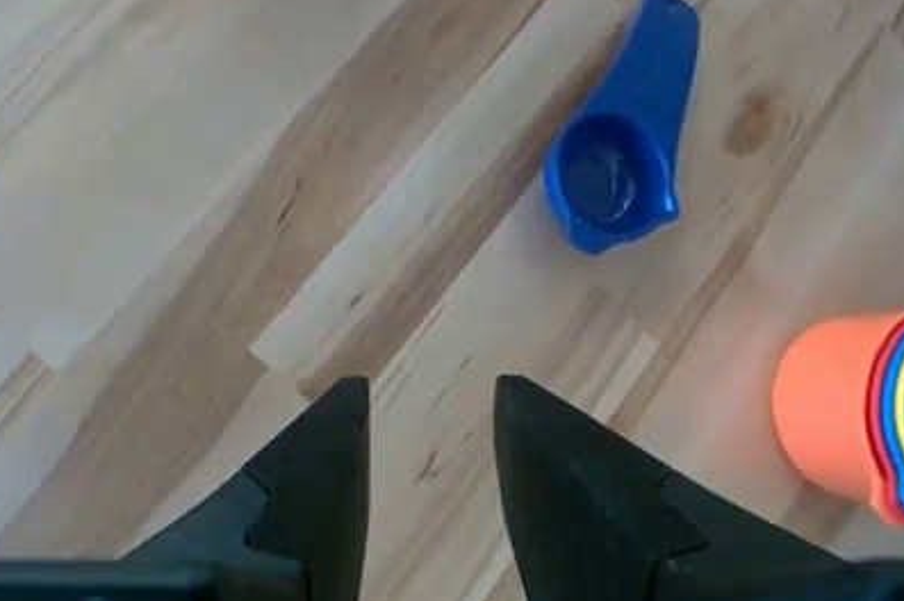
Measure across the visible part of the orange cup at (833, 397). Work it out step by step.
Real size ≈ 6.9 cm
Opposite edges: (825, 487), (841, 319)
Size in the image = √((841 − 825)² + (487 − 319)²) = 169 px
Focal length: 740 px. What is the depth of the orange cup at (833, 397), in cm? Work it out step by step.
Distance = focal length × real size / size in the image = 740 × 6.9 / 169 = 30.2 cm
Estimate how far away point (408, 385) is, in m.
0.284
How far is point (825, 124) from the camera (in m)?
0.347
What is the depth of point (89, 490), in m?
0.252
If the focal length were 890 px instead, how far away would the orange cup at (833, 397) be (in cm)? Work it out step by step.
Distance = focal length × real size / size in the image = 890 × 6.9 / 169 = 36.3 cm
